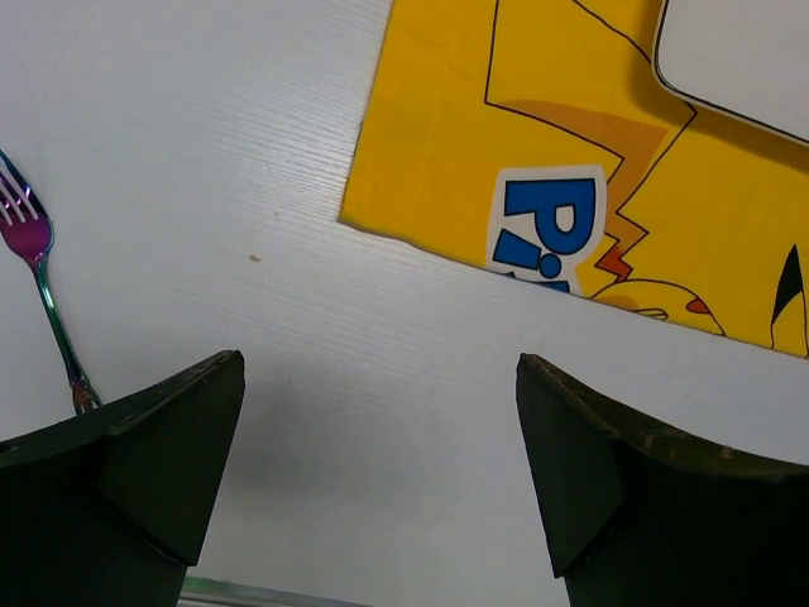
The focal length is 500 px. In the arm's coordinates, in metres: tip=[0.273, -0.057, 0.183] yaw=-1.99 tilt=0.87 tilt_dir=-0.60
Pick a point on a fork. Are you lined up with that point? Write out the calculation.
Fork: pixel (27, 228)
Going straight down, the gripper lands at: (330, 325)
Gap right in the image ≈ -0.174 m
Gap up in the image ≈ 0.057 m
Image right, in the arm's axes = (cos(yaw), sin(yaw)) = (cos(-1.99), sin(-1.99)) = (-0.407, -0.913)
Image up, in the arm's axes = (-sin(yaw), cos(yaw)) = (0.913, -0.407)
Move = gap right × image right + gap up × image up = -0.174 × (-0.407, -0.913) + 0.057 × (0.913, -0.407) = (0.123, 0.136) m
Goal = tip + move = (0.273, -0.057) + (0.123, 0.136) = (0.396, 0.079) m
Distance to move = √(0.123² + 0.136²) = 0.183 m
Lined up (within 0.02 m)? 0.183 ≥ 0.02, so no
